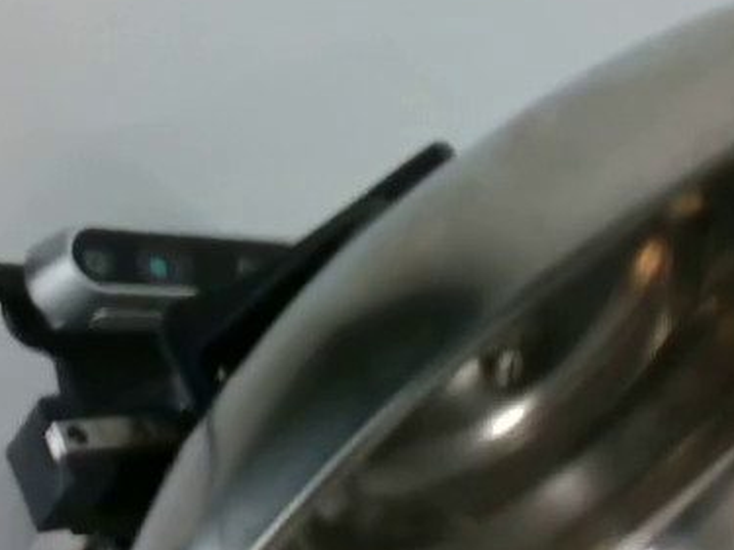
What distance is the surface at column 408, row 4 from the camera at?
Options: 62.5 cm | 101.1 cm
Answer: 62.5 cm
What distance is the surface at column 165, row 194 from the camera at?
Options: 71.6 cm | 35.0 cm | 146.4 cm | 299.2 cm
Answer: 71.6 cm
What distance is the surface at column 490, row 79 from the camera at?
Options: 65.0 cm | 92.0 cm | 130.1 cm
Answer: 65.0 cm
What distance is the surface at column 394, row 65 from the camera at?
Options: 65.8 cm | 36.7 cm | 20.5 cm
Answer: 65.8 cm
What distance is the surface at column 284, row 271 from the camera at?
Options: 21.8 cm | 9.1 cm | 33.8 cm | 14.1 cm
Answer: 21.8 cm
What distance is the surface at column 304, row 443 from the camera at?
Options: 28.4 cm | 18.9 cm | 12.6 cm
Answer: 12.6 cm
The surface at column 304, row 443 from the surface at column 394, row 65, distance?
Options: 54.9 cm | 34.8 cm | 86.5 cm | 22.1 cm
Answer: 54.9 cm
